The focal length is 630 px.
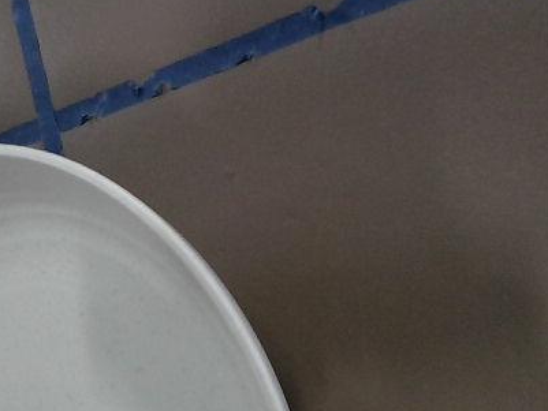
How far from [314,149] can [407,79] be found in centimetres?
3.8

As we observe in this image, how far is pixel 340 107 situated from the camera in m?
0.212

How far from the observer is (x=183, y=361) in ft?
0.632

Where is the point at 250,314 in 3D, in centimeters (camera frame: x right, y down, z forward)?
(-0.9, 4.0, 23.1)

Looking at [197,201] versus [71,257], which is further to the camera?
[197,201]

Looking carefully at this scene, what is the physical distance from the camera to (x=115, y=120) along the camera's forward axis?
25.1cm

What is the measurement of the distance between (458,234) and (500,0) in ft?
0.233

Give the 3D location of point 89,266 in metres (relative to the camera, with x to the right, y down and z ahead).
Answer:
(-0.060, 0.020, 0.204)

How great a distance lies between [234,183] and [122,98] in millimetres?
60

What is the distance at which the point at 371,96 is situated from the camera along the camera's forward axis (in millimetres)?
208

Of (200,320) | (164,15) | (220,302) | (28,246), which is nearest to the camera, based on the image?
(220,302)

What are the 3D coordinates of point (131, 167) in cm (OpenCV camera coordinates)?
(-5.6, -1.5, 24.9)

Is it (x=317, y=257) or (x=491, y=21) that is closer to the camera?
(x=491, y=21)

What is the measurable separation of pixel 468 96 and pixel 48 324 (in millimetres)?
156

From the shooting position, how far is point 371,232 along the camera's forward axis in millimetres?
211

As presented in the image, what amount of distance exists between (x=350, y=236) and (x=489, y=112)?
5.9 centimetres

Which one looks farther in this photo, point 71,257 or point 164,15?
point 164,15

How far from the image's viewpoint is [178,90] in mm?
238

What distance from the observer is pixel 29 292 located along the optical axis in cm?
21.5

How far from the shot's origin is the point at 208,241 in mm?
237

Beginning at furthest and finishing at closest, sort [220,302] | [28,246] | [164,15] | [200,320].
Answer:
[164,15] > [28,246] > [200,320] > [220,302]

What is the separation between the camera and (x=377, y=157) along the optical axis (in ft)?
0.684

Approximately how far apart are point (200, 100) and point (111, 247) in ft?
0.223
